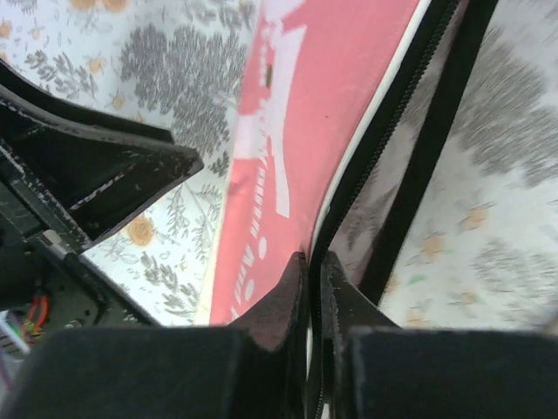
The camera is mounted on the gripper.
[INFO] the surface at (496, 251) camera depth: 0.237 metres
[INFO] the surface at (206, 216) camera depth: 0.332 metres
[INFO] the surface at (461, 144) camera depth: 0.245 metres
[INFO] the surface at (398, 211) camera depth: 0.264 metres
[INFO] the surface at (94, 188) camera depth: 0.212 metres
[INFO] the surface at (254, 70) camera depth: 0.302 metres
